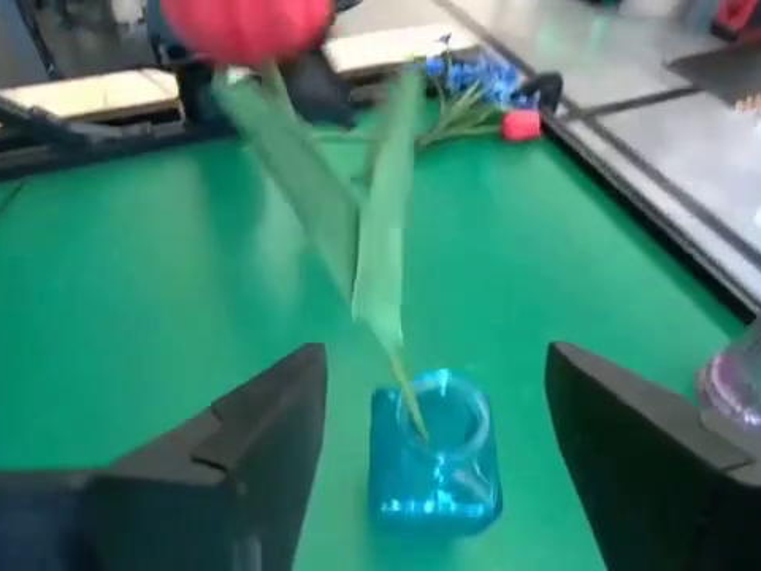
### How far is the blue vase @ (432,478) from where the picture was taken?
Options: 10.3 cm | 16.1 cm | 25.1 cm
25.1 cm

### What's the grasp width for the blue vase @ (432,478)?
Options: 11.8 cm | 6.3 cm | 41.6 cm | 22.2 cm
6.3 cm

